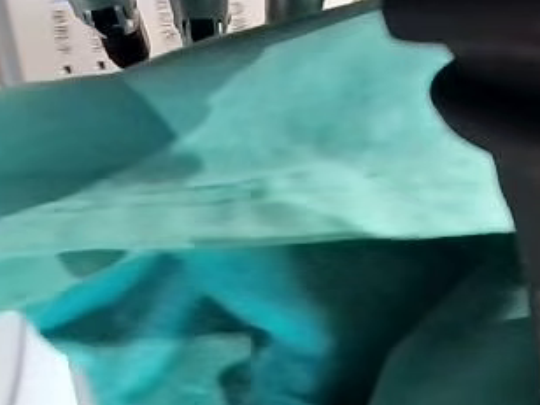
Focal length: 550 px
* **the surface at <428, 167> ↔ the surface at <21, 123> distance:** 0.096 m
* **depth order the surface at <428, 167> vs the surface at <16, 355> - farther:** The surface at <16, 355>
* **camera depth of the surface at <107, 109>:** 0.127 m
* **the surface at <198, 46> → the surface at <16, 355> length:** 0.200 m
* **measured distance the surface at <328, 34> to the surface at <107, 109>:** 0.054 m
